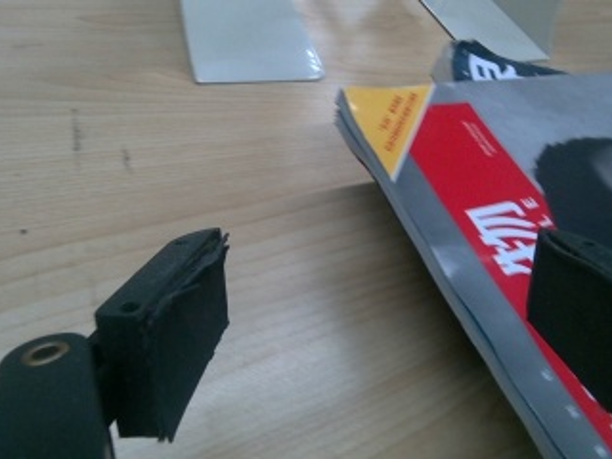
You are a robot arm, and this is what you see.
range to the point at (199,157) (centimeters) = 22.0
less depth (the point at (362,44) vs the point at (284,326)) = point at (284,326)
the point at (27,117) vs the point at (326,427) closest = point at (326,427)
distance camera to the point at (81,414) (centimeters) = 5.2
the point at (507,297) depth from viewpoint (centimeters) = 13.6
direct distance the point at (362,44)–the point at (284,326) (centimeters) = 22.6
